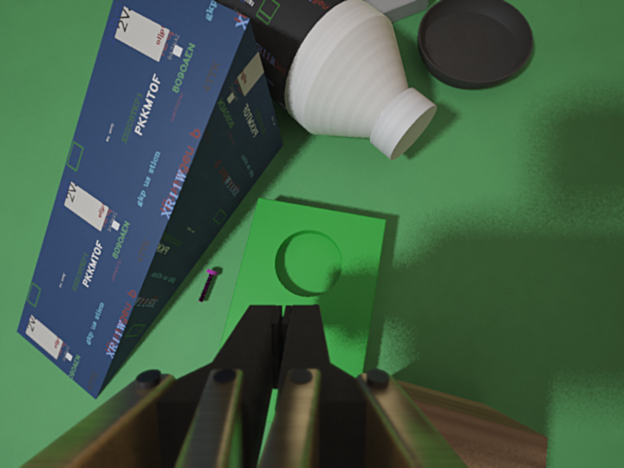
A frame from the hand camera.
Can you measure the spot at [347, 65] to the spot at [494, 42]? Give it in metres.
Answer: 0.120
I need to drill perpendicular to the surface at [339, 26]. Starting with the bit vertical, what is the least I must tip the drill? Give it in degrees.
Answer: 6
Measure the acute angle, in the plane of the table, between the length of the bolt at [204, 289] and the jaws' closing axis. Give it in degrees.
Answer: 72
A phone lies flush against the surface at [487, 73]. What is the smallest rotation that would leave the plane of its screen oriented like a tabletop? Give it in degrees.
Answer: 0
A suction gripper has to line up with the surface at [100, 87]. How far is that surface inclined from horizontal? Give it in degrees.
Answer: 27
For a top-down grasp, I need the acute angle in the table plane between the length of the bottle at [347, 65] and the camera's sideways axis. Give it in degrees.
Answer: 46
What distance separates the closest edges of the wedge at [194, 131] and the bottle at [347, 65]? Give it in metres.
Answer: 0.006
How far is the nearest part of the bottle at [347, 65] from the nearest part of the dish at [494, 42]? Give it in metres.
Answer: 0.028
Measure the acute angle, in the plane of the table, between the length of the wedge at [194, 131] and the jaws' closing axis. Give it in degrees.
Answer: 57
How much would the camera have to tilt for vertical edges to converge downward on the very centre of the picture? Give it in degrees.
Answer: 16
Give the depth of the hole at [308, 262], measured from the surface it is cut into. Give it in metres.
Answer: 0.007
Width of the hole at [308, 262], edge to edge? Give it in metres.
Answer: 0.032
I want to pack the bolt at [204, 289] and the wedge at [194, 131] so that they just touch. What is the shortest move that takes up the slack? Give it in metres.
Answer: 0.008
